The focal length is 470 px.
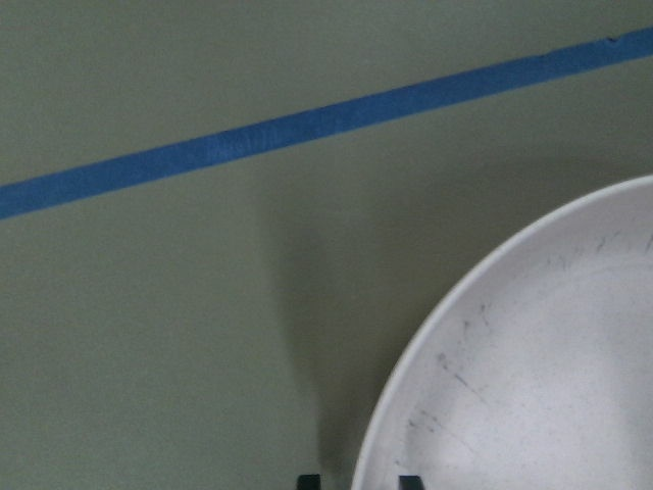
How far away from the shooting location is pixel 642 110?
172mm

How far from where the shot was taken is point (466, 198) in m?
0.166

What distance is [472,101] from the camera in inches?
6.47

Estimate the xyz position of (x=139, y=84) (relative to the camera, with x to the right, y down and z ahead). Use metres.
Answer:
(-0.060, -0.052, 0.150)

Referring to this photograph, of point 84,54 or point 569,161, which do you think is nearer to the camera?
point 84,54

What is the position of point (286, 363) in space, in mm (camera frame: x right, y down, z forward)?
(-14, 39, 161)

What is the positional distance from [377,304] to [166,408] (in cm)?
7.8

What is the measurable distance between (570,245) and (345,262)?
0.243 feet

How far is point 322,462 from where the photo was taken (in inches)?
6.47

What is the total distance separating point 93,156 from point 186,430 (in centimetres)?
9.4

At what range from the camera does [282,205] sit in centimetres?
15.8

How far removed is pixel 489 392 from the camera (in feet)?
0.535

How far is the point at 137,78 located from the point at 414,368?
12.8 cm

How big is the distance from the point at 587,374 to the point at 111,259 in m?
0.167

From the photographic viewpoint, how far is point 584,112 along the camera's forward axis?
0.557 ft

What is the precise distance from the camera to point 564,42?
0.549ft

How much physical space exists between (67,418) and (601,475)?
185 mm

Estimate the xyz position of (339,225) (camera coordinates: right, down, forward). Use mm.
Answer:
(4, -8, 161)

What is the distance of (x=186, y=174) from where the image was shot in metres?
0.154

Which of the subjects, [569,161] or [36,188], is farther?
[569,161]
